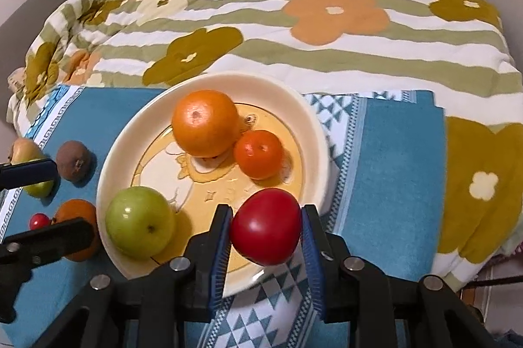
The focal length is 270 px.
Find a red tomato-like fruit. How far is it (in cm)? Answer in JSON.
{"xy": [266, 226], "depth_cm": 10.4}
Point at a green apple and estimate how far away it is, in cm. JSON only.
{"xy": [140, 221], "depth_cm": 15.9}
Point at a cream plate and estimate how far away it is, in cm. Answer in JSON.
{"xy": [307, 119], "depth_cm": 19.7}
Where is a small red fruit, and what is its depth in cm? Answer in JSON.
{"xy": [40, 220], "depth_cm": 22.6}
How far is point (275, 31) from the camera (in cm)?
62.9
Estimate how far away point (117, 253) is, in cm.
17.0
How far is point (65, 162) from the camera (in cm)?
24.8
